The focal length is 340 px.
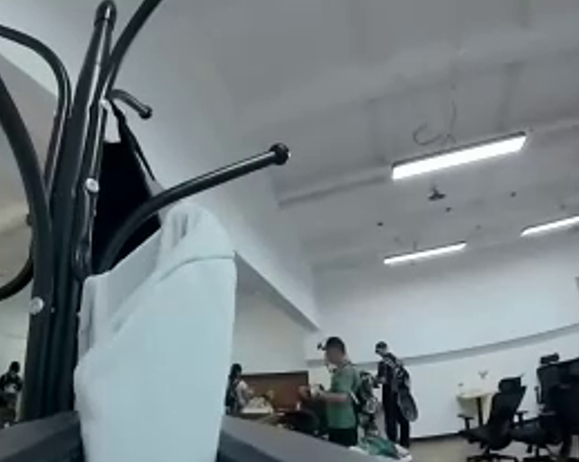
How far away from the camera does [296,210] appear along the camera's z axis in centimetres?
464.2

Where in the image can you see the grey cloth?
(155,362)

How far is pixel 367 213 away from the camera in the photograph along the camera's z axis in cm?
500.9

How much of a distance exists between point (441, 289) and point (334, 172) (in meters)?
3.261

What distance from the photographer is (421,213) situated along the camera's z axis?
5.245m

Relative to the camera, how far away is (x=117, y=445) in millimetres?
70

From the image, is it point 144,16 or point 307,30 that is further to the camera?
point 307,30

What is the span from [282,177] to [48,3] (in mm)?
3270

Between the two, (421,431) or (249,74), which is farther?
(421,431)

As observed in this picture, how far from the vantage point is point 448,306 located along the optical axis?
235.81 inches

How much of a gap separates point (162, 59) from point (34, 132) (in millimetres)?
1205

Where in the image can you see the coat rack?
(74, 152)

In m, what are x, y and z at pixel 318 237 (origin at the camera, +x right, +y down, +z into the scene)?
(0.444, 0.101, 5.431)

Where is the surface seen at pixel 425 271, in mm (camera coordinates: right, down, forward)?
(2388, 667, 6211)

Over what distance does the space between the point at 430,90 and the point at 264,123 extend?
164.0 centimetres

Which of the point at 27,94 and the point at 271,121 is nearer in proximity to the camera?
the point at 27,94

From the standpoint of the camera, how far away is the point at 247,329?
581.1 centimetres

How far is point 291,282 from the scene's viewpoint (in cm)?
407.4

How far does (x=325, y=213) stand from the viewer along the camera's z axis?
189.68 inches
